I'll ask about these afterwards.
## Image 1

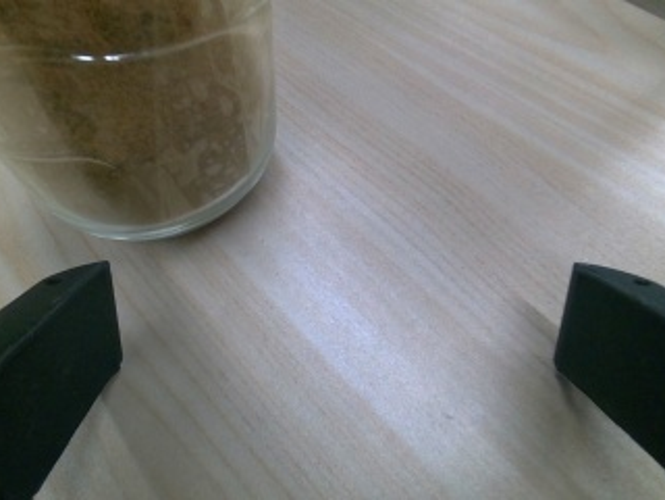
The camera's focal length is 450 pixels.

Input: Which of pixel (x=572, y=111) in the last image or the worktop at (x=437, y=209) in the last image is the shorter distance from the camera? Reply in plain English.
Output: Pretty sure it's the worktop at (x=437, y=209) in the last image.
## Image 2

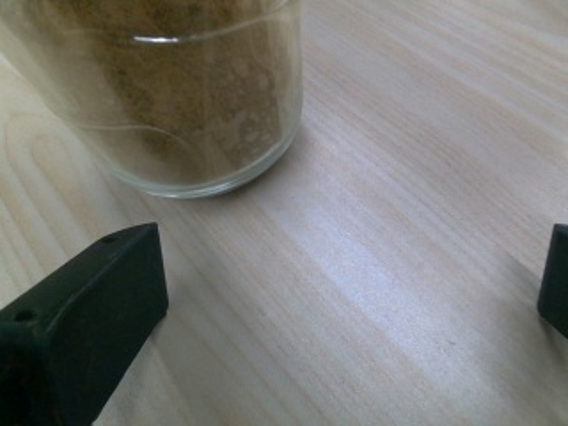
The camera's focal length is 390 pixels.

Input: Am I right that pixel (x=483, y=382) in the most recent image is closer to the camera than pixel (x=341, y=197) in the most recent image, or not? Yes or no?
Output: Yes.
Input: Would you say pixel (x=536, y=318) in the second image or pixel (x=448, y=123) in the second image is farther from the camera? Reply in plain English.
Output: Pixel (x=448, y=123) in the second image is the more distant one.
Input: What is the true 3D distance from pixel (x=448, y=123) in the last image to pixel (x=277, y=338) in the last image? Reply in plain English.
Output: roughly 108mm
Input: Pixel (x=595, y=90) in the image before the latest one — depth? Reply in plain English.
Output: It's about 178mm away.
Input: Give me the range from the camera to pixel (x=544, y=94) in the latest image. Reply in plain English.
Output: The camera is 155mm from pixel (x=544, y=94) in the latest image.
